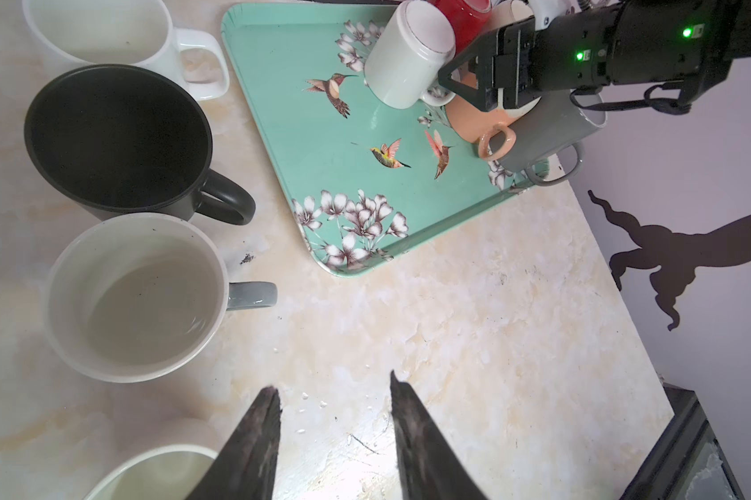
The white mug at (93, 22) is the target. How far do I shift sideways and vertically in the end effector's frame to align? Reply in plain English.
To line the gripper up with the white mug at (93, 22) in its own frame, it should move 16.6 cm left and 11.9 cm up.
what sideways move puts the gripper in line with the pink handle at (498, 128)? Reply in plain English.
The left/right displacement of the pink handle at (498, 128) relative to the tool tip is 22.5 cm right.
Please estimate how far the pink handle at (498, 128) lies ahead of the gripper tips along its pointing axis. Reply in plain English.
For the fingertips to be even with the pink handle at (498, 128), the arm must advance 35.0 cm.
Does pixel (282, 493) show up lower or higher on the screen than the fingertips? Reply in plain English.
Pixel (282, 493) is lower in the photo.
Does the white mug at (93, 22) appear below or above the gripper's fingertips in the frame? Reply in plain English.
In the frame, the white mug at (93, 22) is above the gripper's fingertips.
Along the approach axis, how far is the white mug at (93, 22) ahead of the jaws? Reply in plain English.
The fingertips would draw even with the white mug at (93, 22) after a forward move of 18.9 cm.
